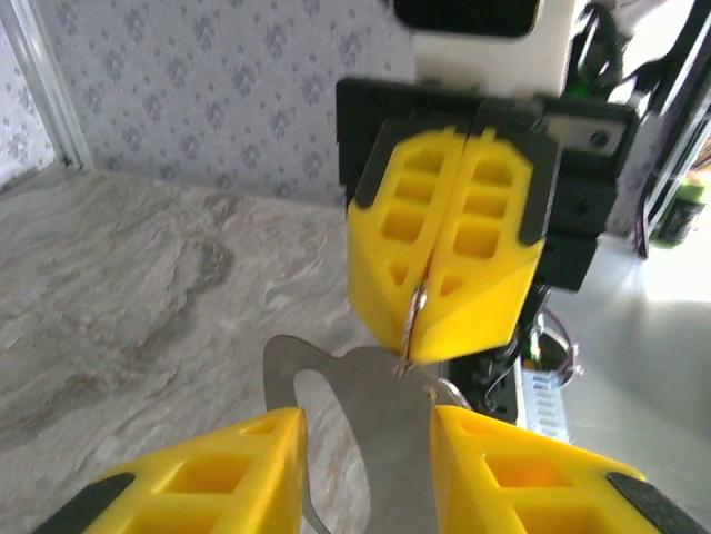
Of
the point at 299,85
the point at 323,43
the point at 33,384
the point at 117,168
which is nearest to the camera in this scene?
the point at 33,384

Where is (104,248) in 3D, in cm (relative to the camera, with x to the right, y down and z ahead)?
(-35.5, -2.7, 59.9)

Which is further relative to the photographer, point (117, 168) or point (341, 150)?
point (117, 168)

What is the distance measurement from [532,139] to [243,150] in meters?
0.727

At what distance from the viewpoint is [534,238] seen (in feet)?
0.353

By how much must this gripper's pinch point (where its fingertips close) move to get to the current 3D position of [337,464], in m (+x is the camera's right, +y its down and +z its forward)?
(-0.023, 0.140, 0.295)

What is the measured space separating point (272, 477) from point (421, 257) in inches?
2.42

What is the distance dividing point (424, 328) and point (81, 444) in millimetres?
416

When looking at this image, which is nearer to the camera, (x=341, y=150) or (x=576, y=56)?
(x=341, y=150)

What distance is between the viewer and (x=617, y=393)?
46.8cm

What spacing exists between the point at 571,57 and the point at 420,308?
20.6cm

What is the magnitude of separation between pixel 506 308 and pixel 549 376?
1.401 feet

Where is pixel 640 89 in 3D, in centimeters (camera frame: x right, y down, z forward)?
(27.0, -17.2, 41.7)

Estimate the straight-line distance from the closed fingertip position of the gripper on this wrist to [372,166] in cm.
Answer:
7.1

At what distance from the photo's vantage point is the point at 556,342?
1.709 ft

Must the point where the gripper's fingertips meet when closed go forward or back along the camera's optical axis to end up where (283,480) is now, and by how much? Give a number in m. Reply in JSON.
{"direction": "back", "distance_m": 0.024}

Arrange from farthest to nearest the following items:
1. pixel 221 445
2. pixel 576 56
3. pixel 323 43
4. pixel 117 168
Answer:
pixel 117 168
pixel 323 43
pixel 576 56
pixel 221 445

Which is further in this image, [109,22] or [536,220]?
[109,22]

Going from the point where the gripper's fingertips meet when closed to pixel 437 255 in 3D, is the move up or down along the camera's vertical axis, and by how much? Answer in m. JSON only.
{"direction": "up", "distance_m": 0.038}

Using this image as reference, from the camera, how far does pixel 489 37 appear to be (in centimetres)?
12.8

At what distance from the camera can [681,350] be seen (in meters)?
0.523

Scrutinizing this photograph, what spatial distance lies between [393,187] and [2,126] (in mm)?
869

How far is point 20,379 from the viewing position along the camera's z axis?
432 millimetres

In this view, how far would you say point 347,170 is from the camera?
0.170 metres

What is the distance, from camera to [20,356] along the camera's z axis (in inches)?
17.85

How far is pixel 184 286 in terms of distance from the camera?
1.812ft

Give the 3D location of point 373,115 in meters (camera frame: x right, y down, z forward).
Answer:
(0.004, -0.053, 0.151)
